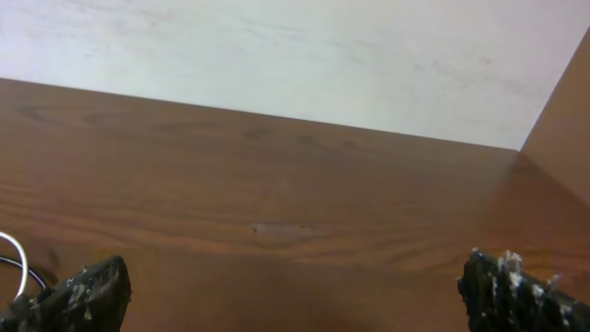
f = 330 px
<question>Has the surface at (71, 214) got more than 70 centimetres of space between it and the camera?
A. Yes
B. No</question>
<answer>B. No</answer>
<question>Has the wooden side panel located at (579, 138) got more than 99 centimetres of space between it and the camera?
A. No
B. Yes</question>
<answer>A. No</answer>
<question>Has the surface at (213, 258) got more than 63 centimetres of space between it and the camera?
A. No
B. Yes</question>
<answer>A. No</answer>
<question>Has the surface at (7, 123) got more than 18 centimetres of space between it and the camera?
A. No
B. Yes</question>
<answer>B. Yes</answer>
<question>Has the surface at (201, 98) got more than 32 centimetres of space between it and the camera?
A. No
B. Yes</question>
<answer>B. Yes</answer>
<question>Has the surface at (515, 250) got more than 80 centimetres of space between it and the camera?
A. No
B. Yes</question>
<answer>A. No</answer>
